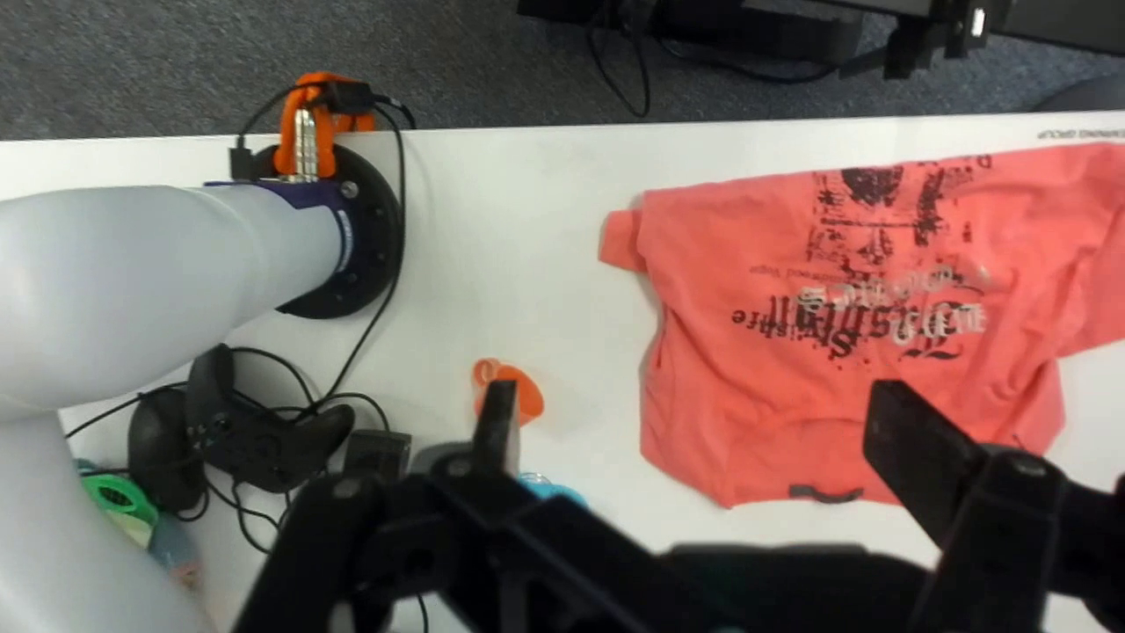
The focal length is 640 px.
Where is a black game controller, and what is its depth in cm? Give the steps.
Location: (271, 454)
Edges: (185, 390), (326, 460)
Size in pixels = sqrt((326 - 185)**2 + (460 - 390)**2) = 157 px
Physical size ~ 13.6 cm
Distance = focal length * physical size / size in pixels = 640 * 13.6 / 157 = 55.4 cm
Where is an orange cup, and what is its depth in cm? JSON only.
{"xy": [486, 367], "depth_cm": 60.9}
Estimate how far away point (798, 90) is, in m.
1.267
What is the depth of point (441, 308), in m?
0.598
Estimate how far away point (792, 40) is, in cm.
115.9
